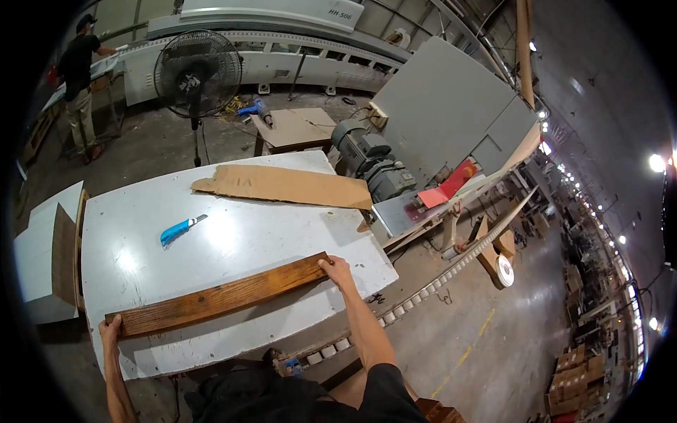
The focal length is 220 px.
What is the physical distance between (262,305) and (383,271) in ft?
1.506

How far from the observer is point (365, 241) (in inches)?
33.56

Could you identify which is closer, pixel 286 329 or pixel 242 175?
pixel 286 329

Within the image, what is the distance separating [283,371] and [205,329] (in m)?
0.243

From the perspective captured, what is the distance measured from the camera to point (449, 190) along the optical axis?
1.017 m

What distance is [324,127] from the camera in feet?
4.666

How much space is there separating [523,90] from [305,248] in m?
2.625

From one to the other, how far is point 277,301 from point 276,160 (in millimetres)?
592

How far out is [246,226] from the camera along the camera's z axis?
67.8cm

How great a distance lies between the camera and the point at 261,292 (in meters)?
0.532

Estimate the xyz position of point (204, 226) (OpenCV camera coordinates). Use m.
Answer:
(-0.476, 0.043, 0.610)

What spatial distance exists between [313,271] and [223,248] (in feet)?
0.979

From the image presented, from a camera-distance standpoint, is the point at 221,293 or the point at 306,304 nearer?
the point at 221,293

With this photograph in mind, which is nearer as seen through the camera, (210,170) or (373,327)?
(373,327)

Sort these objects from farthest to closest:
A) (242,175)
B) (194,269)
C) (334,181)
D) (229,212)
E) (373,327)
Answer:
(334,181) > (242,175) > (229,212) > (194,269) > (373,327)

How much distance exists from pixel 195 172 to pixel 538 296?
5.099 metres

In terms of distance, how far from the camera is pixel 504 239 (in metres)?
2.727

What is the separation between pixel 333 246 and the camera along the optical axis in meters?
0.778

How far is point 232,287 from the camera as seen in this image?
0.500 metres

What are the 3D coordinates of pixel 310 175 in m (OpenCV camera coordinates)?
(-0.156, -0.156, 0.898)

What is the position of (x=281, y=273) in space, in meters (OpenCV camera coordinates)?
(-0.187, 0.171, 0.585)

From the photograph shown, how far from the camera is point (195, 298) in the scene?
43.3 cm

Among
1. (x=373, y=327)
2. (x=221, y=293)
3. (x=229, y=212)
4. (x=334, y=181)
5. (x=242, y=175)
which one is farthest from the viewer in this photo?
(x=334, y=181)
